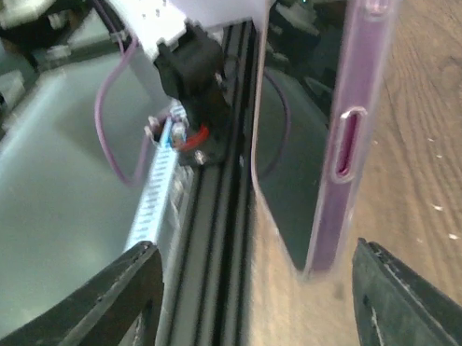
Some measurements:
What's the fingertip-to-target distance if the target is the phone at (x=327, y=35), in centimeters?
From the fingertips, the distance to the phone at (x=327, y=35) comes to 6.2 cm.
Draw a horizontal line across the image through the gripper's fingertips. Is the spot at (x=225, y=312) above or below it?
The spot at (x=225, y=312) appears below the gripper's fingertips in the image.
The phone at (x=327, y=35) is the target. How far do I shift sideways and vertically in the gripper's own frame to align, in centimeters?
The sideways and vertical offset from the gripper's axis to the phone at (x=327, y=35) is 1.7 cm right and 5.5 cm up.
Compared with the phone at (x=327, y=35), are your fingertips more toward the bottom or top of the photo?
The fingertips are closer to the bottom edge than the phone at (x=327, y=35).
